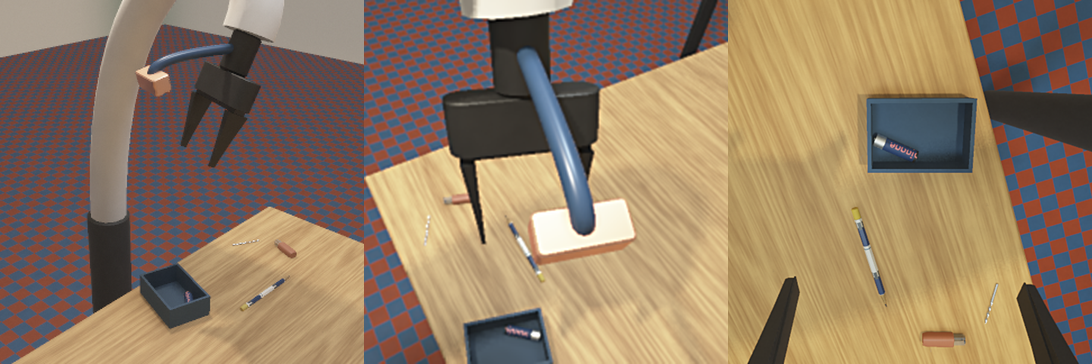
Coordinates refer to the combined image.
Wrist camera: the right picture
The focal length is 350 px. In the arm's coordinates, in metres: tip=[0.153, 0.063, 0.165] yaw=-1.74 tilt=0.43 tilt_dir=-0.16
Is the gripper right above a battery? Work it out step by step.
Battery: pixel (896, 148)
Where the gripper would land: (894, 152)
Gap right in the picture ≈ 0.002 m
Gap up in the picture ≈ 0.005 m
Picture right, in the arm's axes = (cos(yaw), sin(yaw)) = (cos(-1.74), sin(-1.74)) = (-0.168, -0.986)
Picture up, in the arm's axes = (-sin(yaw), cos(yaw)) = (0.986, -0.168)
Move = gap right × picture right + gap up × picture up = 0.002 × (-0.168, -0.986) + 0.005 × (0.986, -0.168) = (0.005, -0.003) m
Target = tip + move = (0.153, 0.063) + (0.005, -0.003) = (0.158, 0.060) m
Length of the move = √(0.005² + (-0.003)²) = 0.006 m
Lined up (within 0.02 m)? 0.006 < 0.02, so yes
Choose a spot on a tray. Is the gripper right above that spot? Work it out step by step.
Tray: pixel (923, 133)
Where the gripper would land: (894, 152)
Gap right in the picture ≈ 0.032 m
Gap up in the picture ≈ 0.020 m
Picture right, in the arm's axes = (cos(yaw), sin(yaw)) = (cos(-1.74), sin(-1.74)) = (-0.168, -0.986)
Picture up, in the arm's axes = (-sin(yaw), cos(yaw)) = (0.986, -0.168)
Move = gap right × picture right + gap up × picture up = 0.032 × (-0.168, -0.986) + 0.020 × (0.986, -0.168) = (0.014, -0.035) m
Target = tip + move = (0.153, 0.063) + (0.014, -0.035) = (0.167, 0.028) m
Length of the move = √(0.014² + (-0.035)²) = 0.038 m
Lined up (within 0.02 m)? 0.038 ≥ 0.02, so no
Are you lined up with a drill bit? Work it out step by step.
Drill bit: pixel (991, 301)
Where the gripper would land: (894, 152)
Gap right in the picture ≈ 0.130 m
Gap up in the picture ≈ -0.191 m
Picture right, in the arm's axes = (cos(yaw), sin(yaw)) = (cos(-1.74), sin(-1.74)) = (-0.168, -0.986)
Picture up, in the arm's axes = (-sin(yaw), cos(yaw)) = (0.986, -0.168)
Move = gap right × picture right + gap up × picture up = 0.130 × (-0.168, -0.986) + (-0.191) × (0.986, -0.168) = (-0.210, -0.096) m
Target = tip + move = (0.153, 0.063) + (-0.210, -0.096) = (-0.057, -0.033) m
Length of the move = √((-0.210)² + (-0.096)²) = 0.231 m
Lined up (within 0.02 m)? 0.231 ≥ 0.02, so no
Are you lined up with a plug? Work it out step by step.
Plug: pixel (943, 340)
Where the gripper would land: (894, 152)
Gap right in the picture ≈ 0.071 m
Gap up in the picture ≈ -0.242 m
Picture right, in the arm's axes = (cos(yaw), sin(yaw)) = (cos(-1.74), sin(-1.74)) = (-0.168, -0.986)
Picture up, in the arm's axes = (-sin(yaw), cos(yaw)) = (0.986, -0.168)
Move = gap right × picture right + gap up × picture up = 0.071 × (-0.168, -0.986) + (-0.242) × (0.986, -0.168) = (-0.251, -0.029) m
Target = tip + move = (0.153, 0.063) + (-0.251, -0.029) = (-0.098, 0.034) m
Length of the move = √((-0.251)² + (-0.029)²) = 0.253 m
Lined up (within 0.02 m)? 0.253 ≥ 0.02, so no
